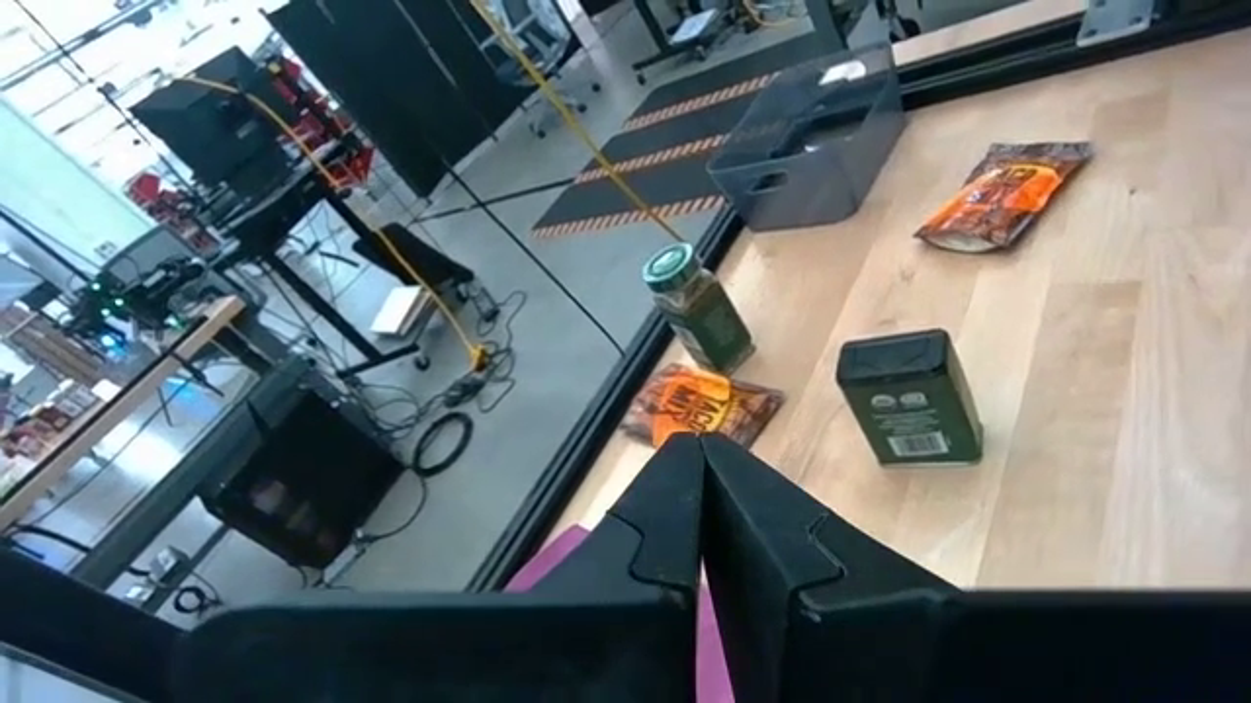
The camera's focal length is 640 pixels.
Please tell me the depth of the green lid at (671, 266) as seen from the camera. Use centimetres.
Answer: Estimated at 47.8 centimetres.
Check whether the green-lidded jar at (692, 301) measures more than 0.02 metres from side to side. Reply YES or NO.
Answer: YES
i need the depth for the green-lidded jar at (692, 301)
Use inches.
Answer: Depth: 19.1 inches.
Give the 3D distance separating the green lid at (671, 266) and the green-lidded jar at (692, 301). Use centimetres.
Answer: Roughly 3.2 centimetres in a straight line.
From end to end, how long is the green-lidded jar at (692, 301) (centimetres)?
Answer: Probably 11.3 centimetres.
